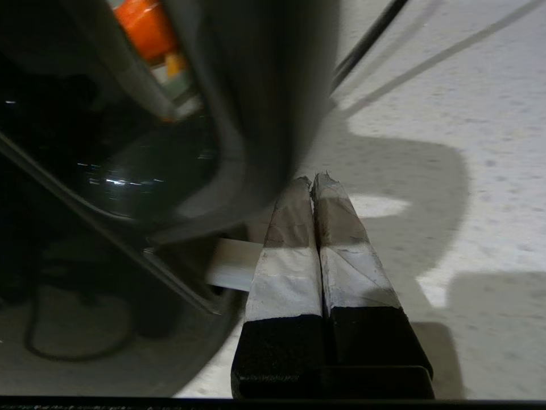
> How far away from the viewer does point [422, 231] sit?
18.2 centimetres.
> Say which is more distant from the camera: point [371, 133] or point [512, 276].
Point [371, 133].
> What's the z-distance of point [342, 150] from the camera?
22.5 centimetres.
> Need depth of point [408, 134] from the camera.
22.0 centimetres.
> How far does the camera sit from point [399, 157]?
21.1 centimetres.
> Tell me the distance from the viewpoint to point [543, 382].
13.5 centimetres.
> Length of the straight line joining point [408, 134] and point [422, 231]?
6.7 centimetres.
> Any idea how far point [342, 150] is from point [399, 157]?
3.4 centimetres.
